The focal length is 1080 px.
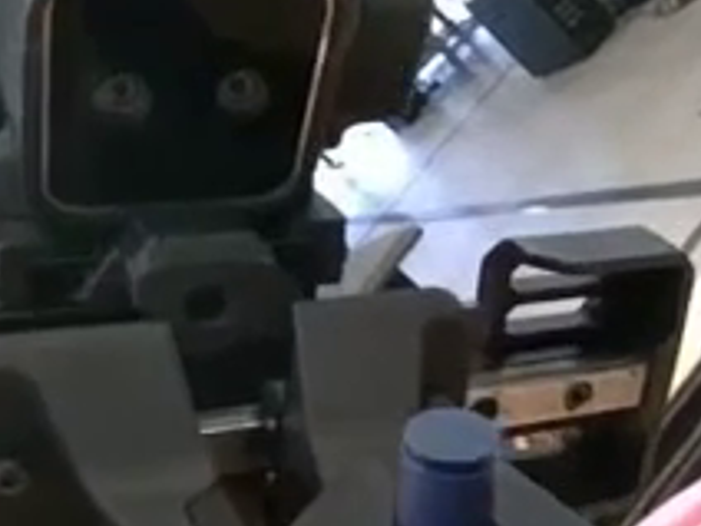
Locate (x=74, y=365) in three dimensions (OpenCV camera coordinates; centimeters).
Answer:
(-3.9, 1.5, 15.0)

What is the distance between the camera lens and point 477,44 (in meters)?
5.756

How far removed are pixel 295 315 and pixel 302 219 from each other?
0.030 meters

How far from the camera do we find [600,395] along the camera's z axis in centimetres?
20.2

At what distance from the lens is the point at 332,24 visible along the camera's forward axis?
17.3 centimetres

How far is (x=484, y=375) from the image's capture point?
7.54 inches

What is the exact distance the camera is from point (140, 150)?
174 mm

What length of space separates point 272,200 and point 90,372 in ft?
0.162

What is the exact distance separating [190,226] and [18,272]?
0.029m

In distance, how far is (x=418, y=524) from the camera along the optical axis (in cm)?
8.8

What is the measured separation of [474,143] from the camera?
5.219 m

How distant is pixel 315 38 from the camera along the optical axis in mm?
174

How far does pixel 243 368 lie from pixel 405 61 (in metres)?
0.061

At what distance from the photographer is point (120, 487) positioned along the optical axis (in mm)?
142

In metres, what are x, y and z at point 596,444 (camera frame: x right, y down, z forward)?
(0.048, 0.036, 0.209)

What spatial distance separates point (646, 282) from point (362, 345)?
0.242ft

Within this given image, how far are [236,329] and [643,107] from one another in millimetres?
3894

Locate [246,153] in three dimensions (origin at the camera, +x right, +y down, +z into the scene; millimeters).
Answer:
(-18, -18, 181)
